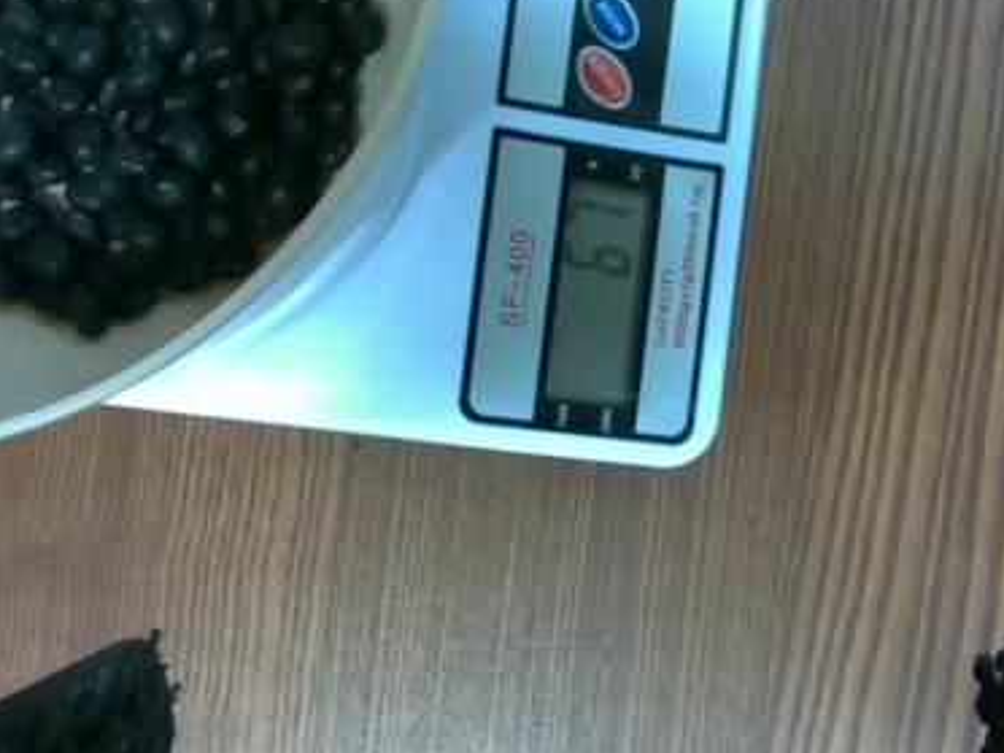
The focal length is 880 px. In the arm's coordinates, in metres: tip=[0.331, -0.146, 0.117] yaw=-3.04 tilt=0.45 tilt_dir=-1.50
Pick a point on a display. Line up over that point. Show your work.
Display: at (603, 273)
Where the gripper would land: (588, 514)
Error right in the picture ≈ 0.003 m
Error up in the picture ≈ 0.059 m
Picture right, in the arm's axes = (cos(yaw), sin(yaw)) = (cos(-3.04), sin(-3.04)) = (-0.995, -0.101)
Picture up, in the arm's axes = (-sin(yaw), cos(yaw)) = (0.101, -0.995)
Move = error right × picture right + error up × picture up = 0.003 × (-0.995, -0.101) + 0.059 × (0.101, -0.995) = (0.003, -0.059) m
New position = tip + move = (0.331, -0.146) + (0.003, -0.059) = (0.334, -0.205) m
Length of the move = √(0.003² + (-0.059)²) = 0.059 m
Lined up to begin with (within 0.02 m)? 0.059 ≥ 0.02, so no
